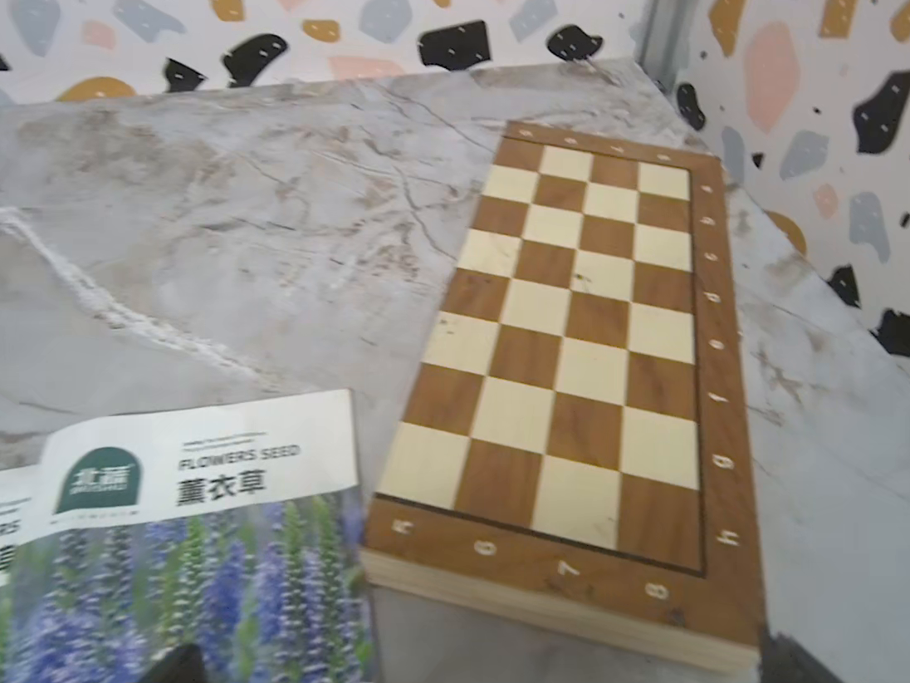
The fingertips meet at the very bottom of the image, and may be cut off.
> How far ahead along the tool axis is the checkerboard near (580,376) from the TCP, in m? Format: JSON
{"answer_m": 0.122}
> State the lateral offset of the checkerboard near (580,376) with respect to the gripper tips. Give it in m. Format: JSON Use signs: + is left.
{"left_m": -0.034}
